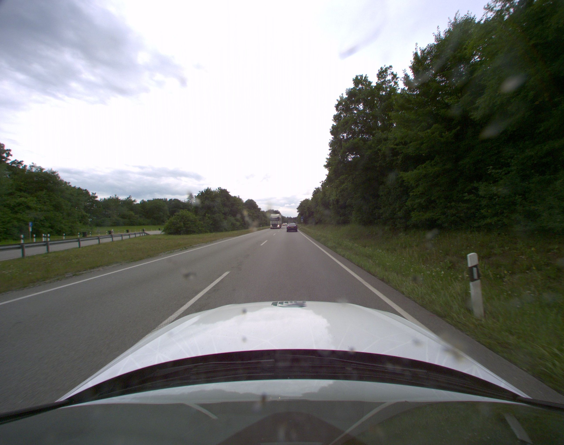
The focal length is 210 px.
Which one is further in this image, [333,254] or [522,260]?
[333,254]

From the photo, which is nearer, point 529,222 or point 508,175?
point 529,222

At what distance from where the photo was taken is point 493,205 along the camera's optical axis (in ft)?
24.1

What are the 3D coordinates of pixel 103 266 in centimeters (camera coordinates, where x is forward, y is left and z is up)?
(803, 694, -171)

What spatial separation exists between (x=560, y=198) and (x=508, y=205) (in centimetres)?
147

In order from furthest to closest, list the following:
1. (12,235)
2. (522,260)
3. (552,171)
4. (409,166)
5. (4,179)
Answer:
(4,179) > (12,235) > (409,166) > (552,171) > (522,260)

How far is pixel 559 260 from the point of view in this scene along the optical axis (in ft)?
16.5

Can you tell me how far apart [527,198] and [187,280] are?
1032 cm

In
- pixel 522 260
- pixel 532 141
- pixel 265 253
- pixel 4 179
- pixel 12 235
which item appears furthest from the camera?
pixel 4 179

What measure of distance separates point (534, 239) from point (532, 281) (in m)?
2.05

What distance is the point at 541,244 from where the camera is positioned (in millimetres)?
5835

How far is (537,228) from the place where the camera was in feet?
20.1

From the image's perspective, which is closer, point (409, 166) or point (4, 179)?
point (409, 166)

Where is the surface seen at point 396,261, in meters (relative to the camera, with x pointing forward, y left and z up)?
(7.49, -3.94, -1.40)

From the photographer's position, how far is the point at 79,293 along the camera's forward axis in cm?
473

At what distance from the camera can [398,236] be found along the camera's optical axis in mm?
12726

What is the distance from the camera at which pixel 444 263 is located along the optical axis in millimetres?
7122

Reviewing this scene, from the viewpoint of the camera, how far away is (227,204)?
219 feet

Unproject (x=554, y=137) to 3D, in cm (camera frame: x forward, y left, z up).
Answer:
(652, -831, 255)

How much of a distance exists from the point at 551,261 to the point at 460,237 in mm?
3297

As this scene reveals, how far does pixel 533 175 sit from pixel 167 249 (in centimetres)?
1701

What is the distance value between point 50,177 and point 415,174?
58.4m

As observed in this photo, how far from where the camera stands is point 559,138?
6.61 metres
